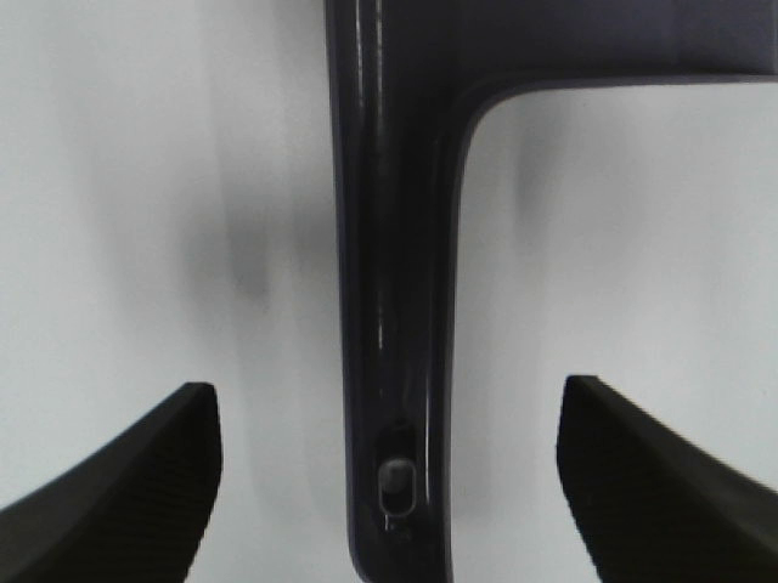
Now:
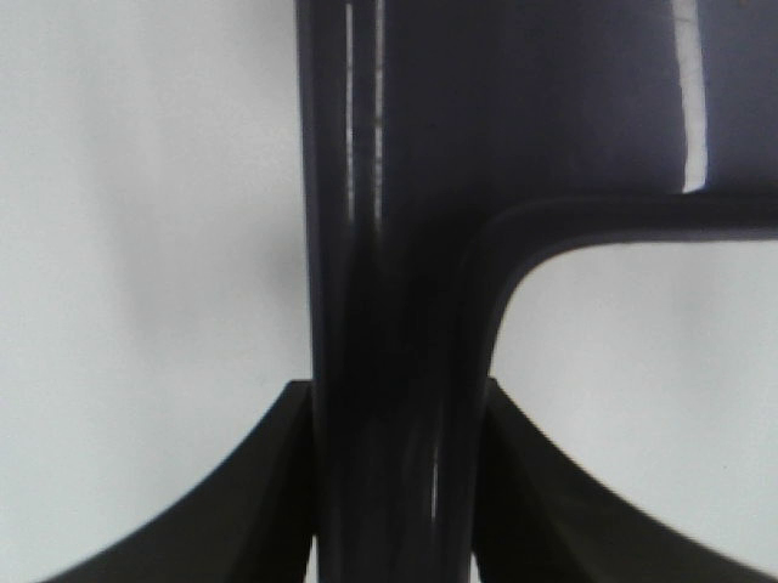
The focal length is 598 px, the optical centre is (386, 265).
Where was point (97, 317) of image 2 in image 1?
[80, 238]
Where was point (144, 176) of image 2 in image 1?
[120, 77]
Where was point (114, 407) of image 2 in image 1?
[106, 336]
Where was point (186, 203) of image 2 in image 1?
[169, 107]
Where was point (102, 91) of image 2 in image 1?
out of view
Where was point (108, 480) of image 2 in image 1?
[104, 414]
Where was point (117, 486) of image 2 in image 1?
[114, 420]
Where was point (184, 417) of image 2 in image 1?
[180, 346]
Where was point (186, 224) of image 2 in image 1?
[170, 131]
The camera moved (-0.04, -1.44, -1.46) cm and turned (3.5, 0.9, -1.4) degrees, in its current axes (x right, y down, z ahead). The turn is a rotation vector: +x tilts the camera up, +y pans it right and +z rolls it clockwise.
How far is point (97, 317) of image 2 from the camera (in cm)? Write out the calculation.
Same point in image 1: (80, 238)
Lens distortion: small
Corrected for the turn = (80, 238) rotated by (-3.5, -0.9, 1.4) degrees = (69, 267)
Shift in y = 267 - 317 = -50 px
Pixels from centre = 267 - 265 = 2 px
Depth = (focal length * move down - pixels from centre * move ahead) / shift = (598 * (-1.44) - 2 * (-1.46)) / (-50) = (-861.12 - (-2.92)) / (-50) = -858.2 / (-50) = 17.2 cm
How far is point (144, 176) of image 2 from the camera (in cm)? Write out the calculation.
Same point in image 1: (120, 77)
Lens distortion: small
Corrected for the turn = (120, 77) rotated by (-3.5, -0.9, 1.4) degrees = (118, 109)
Shift in y = 109 - 176 = -67 px
Pixels from centre = 109 - 265 = -156 px
Depth = (focal length * move down - pixels from centre * move ahead) / shift = (598 * (-1.44) - (-156) * (-1.46)) / (-67) = (-861.12 - 227.76) / (-67) = -1088.88 / (-67) = 16.3 cm
